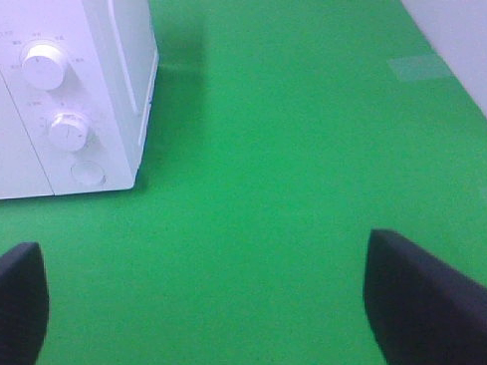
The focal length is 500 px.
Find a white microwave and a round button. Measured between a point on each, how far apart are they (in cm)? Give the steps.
White microwave: pixel (17, 50), depth ~ 44.0 cm
Round button: pixel (46, 64), depth ~ 42.9 cm
Gap across the image ~ 3.1 cm
Depth gap = 44.0 - 42.9 = 1.1 cm
Total distance = sqrt(gap across the image**2 + depth gap**2) = sqrt(3.1**2 + 1.1**2) = 3.3 cm
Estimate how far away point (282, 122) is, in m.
0.65
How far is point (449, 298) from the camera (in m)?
0.09
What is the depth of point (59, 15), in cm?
41.8
